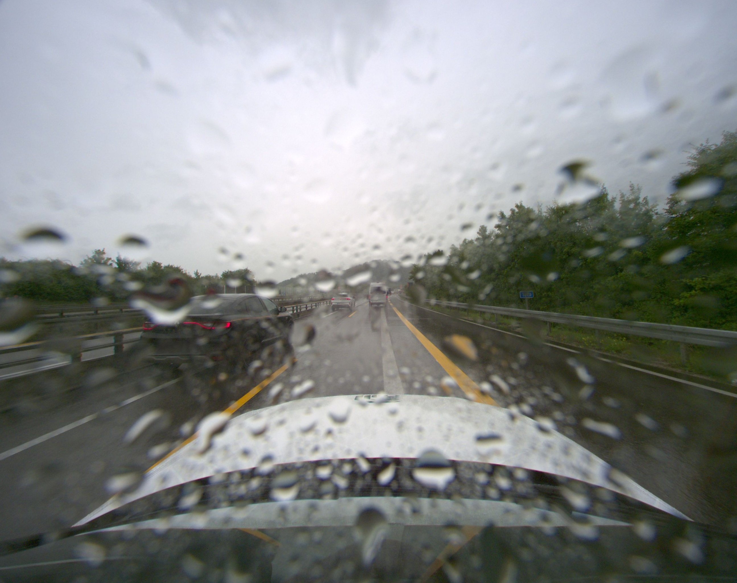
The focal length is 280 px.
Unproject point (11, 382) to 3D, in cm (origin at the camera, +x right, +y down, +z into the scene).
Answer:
(-504, 127, 384)

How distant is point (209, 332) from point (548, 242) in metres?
16.2

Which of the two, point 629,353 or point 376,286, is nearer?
point 629,353

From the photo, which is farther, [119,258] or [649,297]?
[119,258]

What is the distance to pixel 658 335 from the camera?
5.85m

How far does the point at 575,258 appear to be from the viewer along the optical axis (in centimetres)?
1327

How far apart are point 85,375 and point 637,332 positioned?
10373 millimetres

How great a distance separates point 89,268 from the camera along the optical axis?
38.6 m

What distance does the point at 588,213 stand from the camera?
12.2m

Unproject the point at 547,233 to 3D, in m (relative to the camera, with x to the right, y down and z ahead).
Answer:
(9.84, -3.12, 15.62)

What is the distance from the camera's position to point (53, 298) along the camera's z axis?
3176 centimetres

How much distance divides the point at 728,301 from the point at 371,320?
2298 centimetres

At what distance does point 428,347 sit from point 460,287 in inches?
940

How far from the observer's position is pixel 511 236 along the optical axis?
1929cm

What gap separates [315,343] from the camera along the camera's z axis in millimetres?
8497

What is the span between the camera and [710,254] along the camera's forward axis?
27.6 feet

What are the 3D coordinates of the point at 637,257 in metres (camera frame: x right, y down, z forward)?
(9.97, -1.20, 10.41)

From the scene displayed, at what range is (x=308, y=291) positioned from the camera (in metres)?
23.2

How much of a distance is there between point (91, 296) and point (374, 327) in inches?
1481

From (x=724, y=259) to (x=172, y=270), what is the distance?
65.5m

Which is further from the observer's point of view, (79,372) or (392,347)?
(392,347)

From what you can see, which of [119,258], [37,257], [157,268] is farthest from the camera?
[157,268]

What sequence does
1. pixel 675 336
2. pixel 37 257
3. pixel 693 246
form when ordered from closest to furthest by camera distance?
pixel 675 336, pixel 693 246, pixel 37 257
